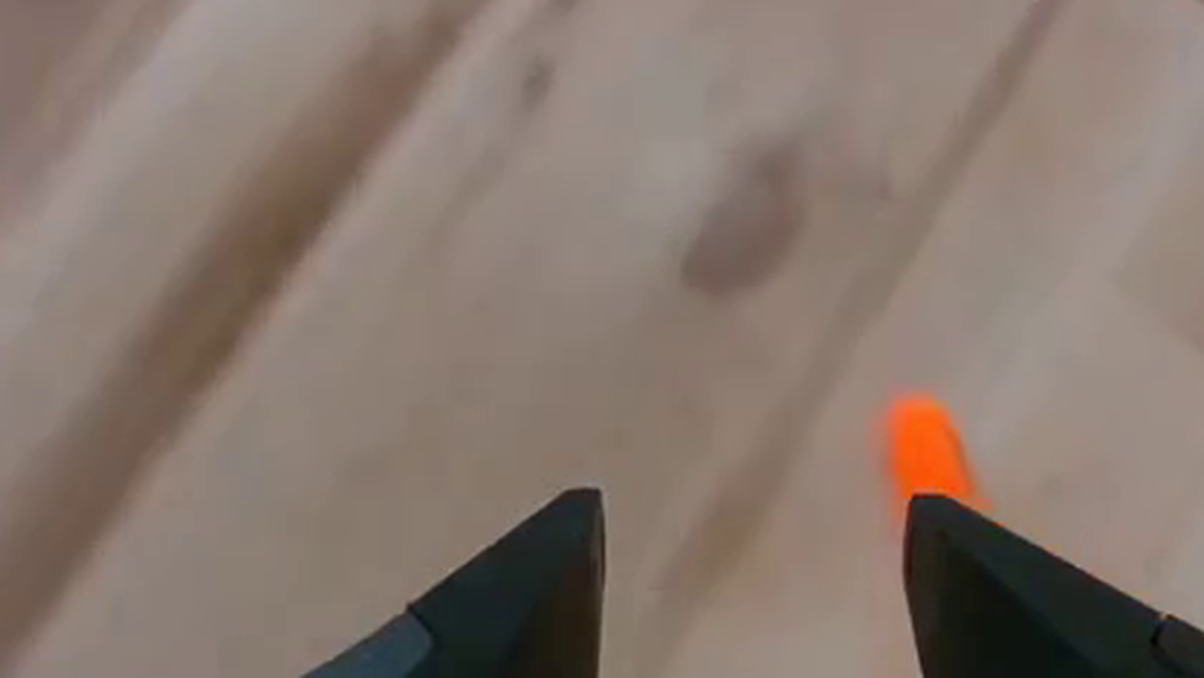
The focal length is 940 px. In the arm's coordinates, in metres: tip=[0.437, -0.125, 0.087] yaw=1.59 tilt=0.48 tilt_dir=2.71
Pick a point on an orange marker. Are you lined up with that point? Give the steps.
Orange marker: pixel (927, 459)
Spot straight below the gripper: (655, 508)
Gap right in the picture: about 0.054 m
Gap up in the picture: about 0.010 m
Picture right, in the arm's axes = (cos(yaw), sin(yaw)) = (cos(1.59), sin(1.59)) = (-0.019, 1.000)
Picture up, in the arm's axes = (-sin(yaw), cos(yaw)) = (-1.000, -0.019)
Move = gap right * picture right + gap up * picture up = 0.054 * (-0.019, 1.000) + 0.010 * (-1.000, -0.019) = (-0.011, 0.054) m
Goal = tip + move = (0.437, -0.125) + (-0.011, 0.054) = (0.426, -0.071) m
Length of the move = sqrt((-0.011)^2 + 0.054^2) = 0.055 m
Lined up (within 0.02 m)? 0.055 >= 0.02, so no
